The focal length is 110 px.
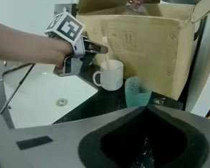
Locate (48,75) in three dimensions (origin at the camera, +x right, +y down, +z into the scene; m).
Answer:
(-0.287, -0.033, 0.572)

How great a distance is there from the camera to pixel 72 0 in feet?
6.950

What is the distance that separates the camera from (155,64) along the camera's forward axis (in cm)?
29.6

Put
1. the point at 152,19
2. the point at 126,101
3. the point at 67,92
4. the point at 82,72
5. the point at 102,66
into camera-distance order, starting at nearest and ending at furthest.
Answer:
the point at 152,19, the point at 126,101, the point at 102,66, the point at 67,92, the point at 82,72

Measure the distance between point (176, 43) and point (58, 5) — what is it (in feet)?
4.567

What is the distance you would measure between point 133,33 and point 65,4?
1011 millimetres

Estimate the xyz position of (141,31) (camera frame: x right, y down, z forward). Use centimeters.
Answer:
(9.3, -14.3, 25.8)

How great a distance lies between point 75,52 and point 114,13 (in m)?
0.610

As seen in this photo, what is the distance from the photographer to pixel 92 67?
0.549 meters

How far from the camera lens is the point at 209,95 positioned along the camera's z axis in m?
0.406

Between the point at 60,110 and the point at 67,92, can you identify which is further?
the point at 67,92

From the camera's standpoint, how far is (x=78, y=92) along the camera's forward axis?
455 millimetres

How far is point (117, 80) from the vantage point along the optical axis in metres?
0.385

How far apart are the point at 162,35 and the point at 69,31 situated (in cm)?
23.9

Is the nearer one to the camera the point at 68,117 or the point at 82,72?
the point at 68,117

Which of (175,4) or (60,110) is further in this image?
(175,4)

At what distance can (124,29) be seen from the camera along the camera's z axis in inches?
11.79

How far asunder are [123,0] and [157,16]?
287 mm

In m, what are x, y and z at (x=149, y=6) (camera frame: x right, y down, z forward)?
(0.299, -0.585, 0.623)

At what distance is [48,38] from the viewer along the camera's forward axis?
26.1cm

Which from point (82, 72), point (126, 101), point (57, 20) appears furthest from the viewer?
point (82, 72)

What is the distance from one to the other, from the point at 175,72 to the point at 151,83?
0.099 m

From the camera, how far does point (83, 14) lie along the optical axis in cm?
52.4
